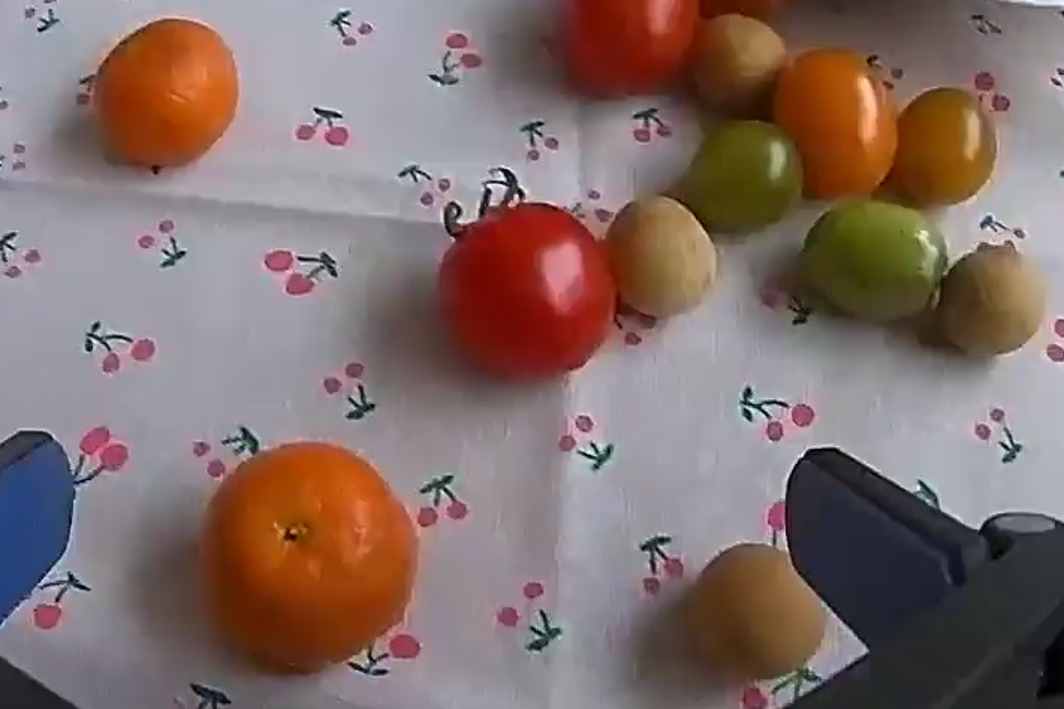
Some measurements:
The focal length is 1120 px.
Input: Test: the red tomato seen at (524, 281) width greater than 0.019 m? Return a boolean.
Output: True
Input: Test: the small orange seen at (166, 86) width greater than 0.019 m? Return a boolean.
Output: True
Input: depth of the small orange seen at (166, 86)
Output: Approximately 0.269 m.
